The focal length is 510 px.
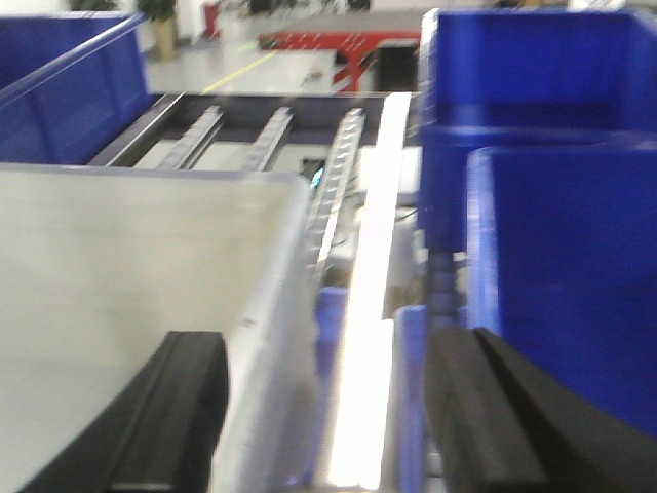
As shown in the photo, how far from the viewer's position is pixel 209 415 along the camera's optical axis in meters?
0.097

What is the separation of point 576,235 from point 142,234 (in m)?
0.438

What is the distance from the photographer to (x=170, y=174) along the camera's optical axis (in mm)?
381

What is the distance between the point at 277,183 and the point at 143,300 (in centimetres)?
18.6

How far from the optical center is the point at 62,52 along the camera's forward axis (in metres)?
0.917

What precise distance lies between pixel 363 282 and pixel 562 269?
8.75 inches

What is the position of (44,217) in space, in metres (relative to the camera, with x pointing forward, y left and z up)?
(0.425, 0.235, 0.010)

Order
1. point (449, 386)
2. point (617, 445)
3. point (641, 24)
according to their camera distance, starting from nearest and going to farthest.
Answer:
point (617, 445), point (449, 386), point (641, 24)

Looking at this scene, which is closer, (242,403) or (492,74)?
(242,403)

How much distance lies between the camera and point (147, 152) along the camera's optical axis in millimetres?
928

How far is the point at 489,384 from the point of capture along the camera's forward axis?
94mm

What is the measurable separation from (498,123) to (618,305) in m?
0.434

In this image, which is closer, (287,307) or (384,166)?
(287,307)

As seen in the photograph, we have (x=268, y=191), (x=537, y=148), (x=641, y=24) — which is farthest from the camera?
(x=641, y=24)

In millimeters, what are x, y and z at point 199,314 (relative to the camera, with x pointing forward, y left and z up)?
(455, 115, -76)

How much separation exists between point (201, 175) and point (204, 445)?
303 millimetres

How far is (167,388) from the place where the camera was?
9.3 cm

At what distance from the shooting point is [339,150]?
88.8 centimetres

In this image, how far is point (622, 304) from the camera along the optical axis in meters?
0.550

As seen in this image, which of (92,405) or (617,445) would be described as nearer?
(617,445)

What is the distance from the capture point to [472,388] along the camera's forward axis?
93 millimetres

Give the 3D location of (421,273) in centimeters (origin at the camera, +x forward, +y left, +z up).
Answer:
(60.0, -11.0, -5.2)

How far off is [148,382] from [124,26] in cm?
97.1
